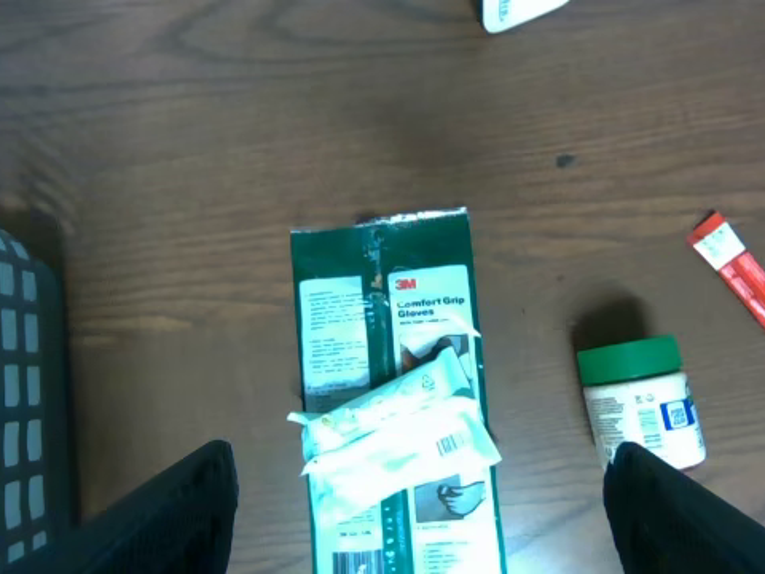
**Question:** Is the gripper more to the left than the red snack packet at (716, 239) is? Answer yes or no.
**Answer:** yes

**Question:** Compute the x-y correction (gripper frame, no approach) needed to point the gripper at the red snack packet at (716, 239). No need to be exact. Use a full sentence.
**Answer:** The sideways and vertical offset from the gripper's axis to the red snack packet at (716, 239) is 23 cm to the right and 7 cm down.

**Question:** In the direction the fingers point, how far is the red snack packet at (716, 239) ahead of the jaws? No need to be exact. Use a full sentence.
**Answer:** The approach depth from the fingertips to the red snack packet at (716, 239) is about 30 cm.

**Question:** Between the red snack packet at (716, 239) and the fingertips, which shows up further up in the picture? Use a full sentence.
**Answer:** The red snack packet at (716, 239) is further up in the picture.

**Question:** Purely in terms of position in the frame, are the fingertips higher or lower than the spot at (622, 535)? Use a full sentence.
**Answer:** In the frame, the fingertips appear higher than the spot at (622, 535).

